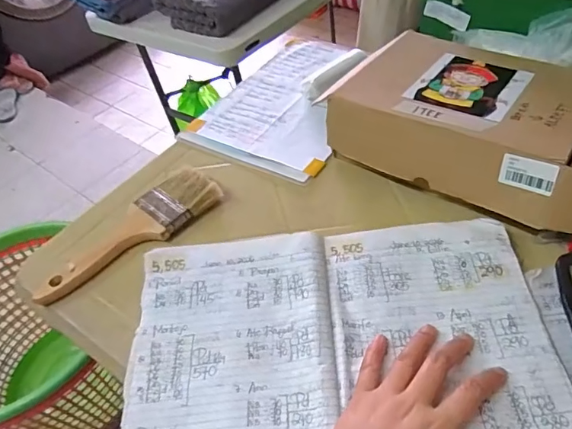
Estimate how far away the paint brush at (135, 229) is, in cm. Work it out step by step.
Edge pixels: (32, 302), (210, 177)
Physical size across the line of sight ≈ 24.4 cm
Size in the image = sqrt((210 - 32)^2 + (302 - 177)^2) = 218 px
Focal length ≈ 470 px
Depth = focal length * physical size / size in the image = 470 * 24.4 / 218 = 52.6 cm
